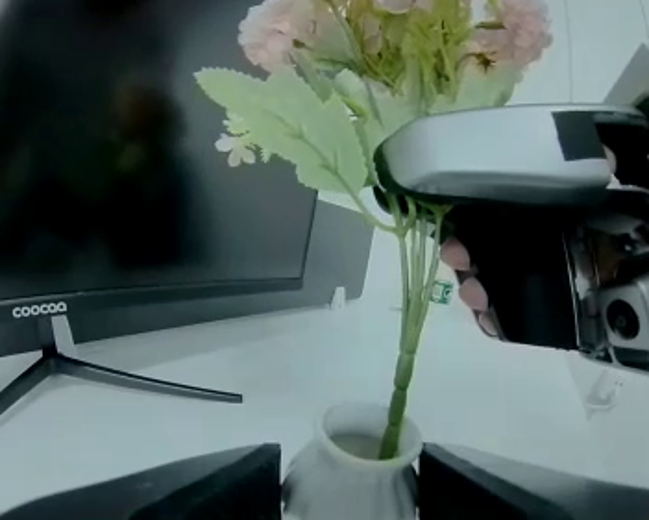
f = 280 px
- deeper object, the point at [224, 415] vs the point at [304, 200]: point at [304, 200]
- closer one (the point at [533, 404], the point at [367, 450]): point at [367, 450]
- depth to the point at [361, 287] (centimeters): 78.3
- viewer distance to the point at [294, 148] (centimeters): 9.9
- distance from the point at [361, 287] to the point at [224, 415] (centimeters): 58.7
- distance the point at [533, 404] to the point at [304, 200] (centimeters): 44.6
